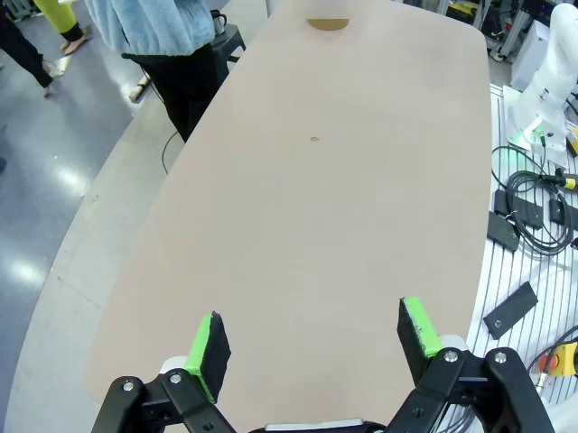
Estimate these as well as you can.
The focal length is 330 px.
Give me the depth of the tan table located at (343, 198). ~55.2 centimeters
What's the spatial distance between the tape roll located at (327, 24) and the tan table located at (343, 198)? ~49.2 centimeters
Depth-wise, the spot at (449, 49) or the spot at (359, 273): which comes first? the spot at (359, 273)
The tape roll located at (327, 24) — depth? ~72.6 centimeters
